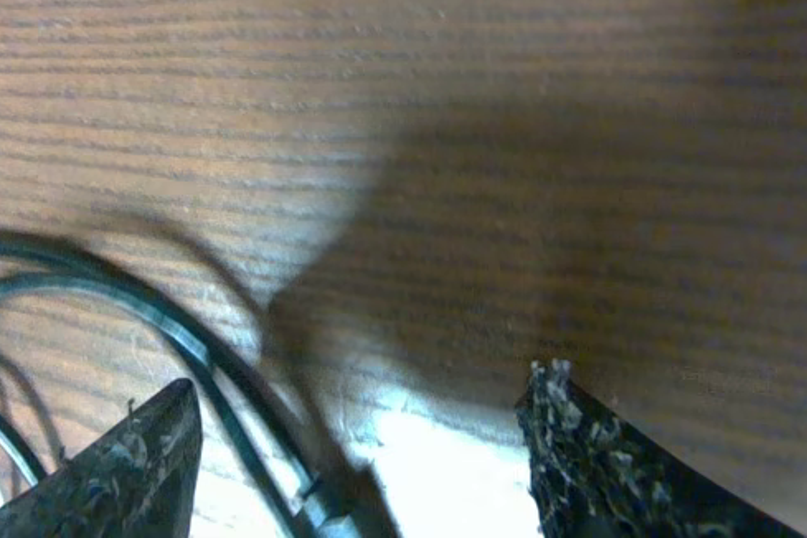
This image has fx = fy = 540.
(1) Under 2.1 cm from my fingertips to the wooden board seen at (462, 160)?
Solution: no
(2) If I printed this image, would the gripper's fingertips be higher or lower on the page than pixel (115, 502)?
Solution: higher
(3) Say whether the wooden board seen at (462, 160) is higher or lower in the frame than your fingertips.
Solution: higher
